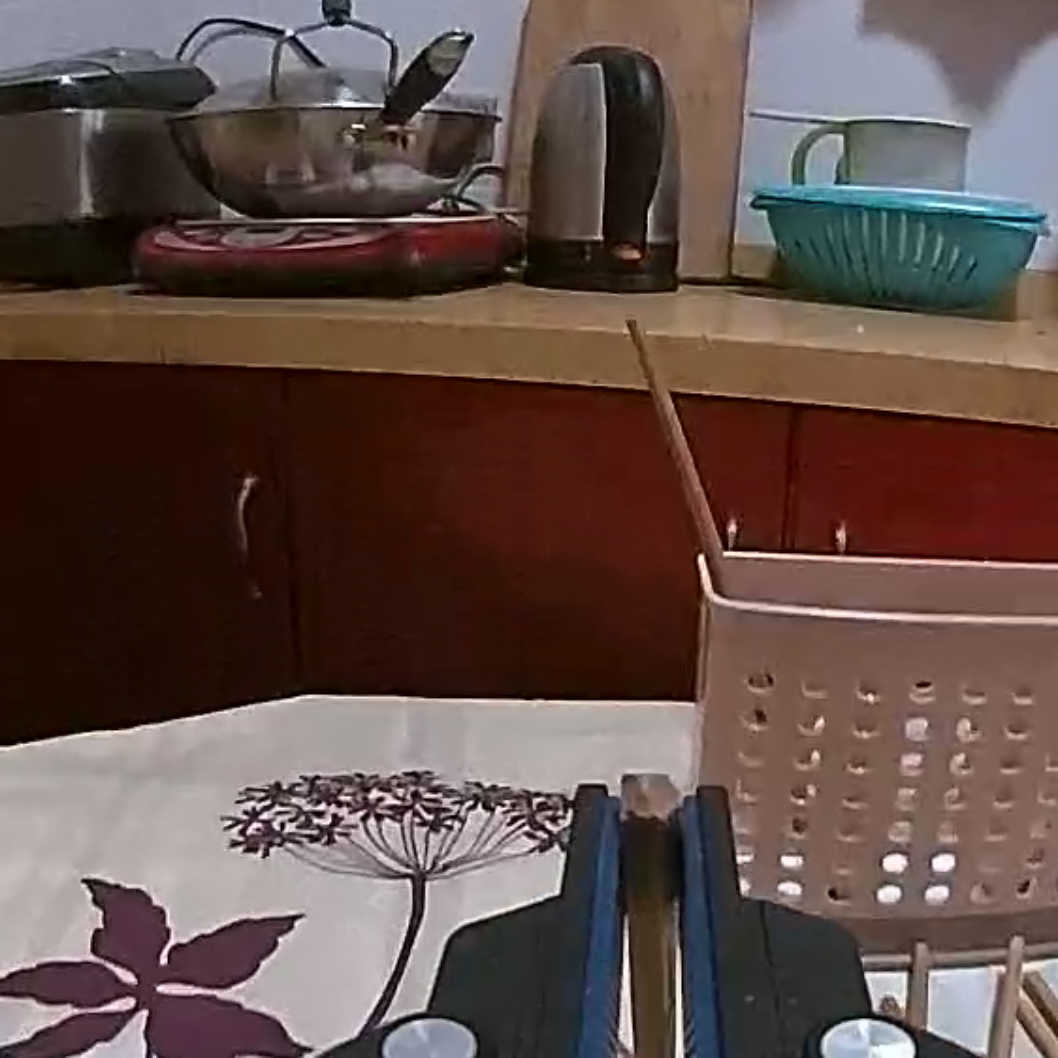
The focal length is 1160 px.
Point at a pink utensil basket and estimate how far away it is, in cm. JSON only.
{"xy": [930, 746], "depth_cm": 39.7}
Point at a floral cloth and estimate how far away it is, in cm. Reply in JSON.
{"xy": [136, 923], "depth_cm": 41.2}
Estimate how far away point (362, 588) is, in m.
0.849
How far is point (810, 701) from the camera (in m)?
0.393
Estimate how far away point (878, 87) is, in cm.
122.0
